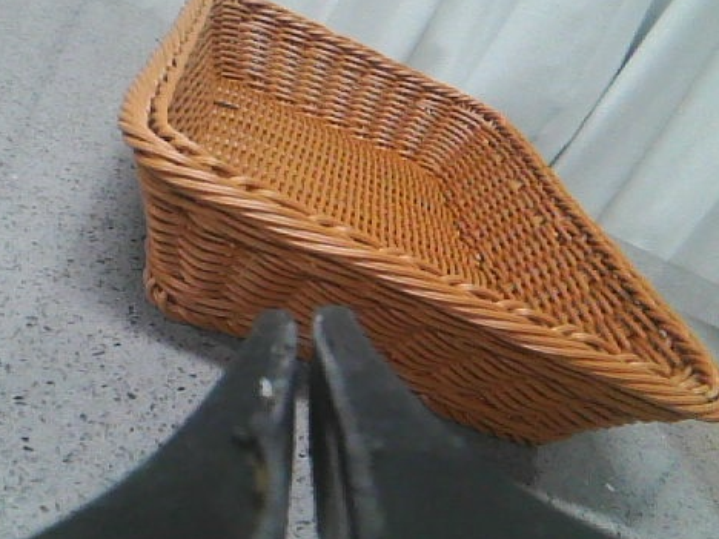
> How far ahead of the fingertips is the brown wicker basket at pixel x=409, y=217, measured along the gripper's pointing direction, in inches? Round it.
12 inches
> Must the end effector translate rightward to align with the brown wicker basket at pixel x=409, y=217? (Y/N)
Y
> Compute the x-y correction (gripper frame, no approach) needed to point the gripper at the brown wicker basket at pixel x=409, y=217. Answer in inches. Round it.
right 3 inches, then down 4 inches
